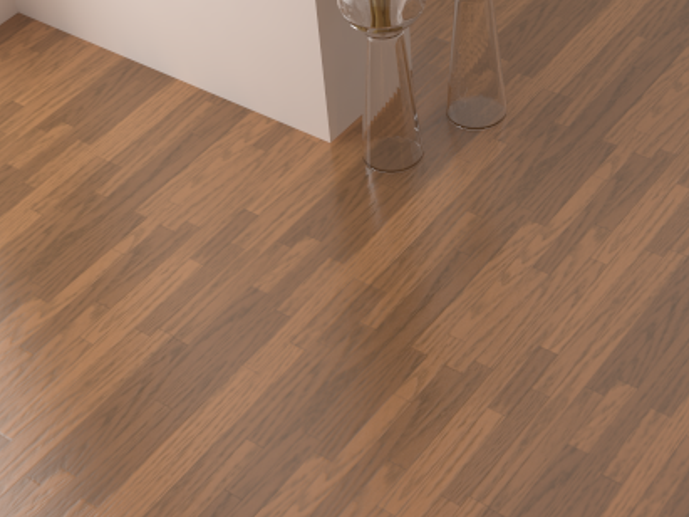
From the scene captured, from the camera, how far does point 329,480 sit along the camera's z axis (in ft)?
9.53

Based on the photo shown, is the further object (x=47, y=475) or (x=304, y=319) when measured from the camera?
(x=304, y=319)

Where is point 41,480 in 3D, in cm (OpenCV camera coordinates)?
(-60, 44, 295)

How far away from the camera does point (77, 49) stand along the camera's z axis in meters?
4.02

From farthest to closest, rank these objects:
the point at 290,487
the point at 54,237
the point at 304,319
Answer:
the point at 54,237, the point at 304,319, the point at 290,487

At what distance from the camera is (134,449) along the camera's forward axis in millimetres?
2996

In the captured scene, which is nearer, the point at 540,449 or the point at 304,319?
the point at 540,449

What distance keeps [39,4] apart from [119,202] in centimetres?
84

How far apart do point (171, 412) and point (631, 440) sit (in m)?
0.92

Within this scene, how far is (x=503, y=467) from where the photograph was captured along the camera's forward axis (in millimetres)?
2898

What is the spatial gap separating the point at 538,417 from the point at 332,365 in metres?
0.44

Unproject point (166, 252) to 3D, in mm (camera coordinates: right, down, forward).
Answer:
(-408, -14, 3406)

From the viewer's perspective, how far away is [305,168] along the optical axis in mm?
3584

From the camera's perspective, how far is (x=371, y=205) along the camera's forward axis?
11.4ft

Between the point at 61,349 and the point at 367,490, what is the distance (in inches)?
30.5

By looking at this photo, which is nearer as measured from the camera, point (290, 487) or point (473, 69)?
point (290, 487)

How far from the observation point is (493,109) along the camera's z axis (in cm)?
361

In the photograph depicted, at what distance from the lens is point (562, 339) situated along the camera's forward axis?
3.12 metres

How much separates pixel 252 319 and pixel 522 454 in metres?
0.67

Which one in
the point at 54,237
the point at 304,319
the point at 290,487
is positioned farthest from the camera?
the point at 54,237

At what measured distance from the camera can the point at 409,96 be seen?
11.3 ft

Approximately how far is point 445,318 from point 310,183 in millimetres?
548

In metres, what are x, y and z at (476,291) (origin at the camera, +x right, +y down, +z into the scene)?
(0.29, 0.07, 3.24)
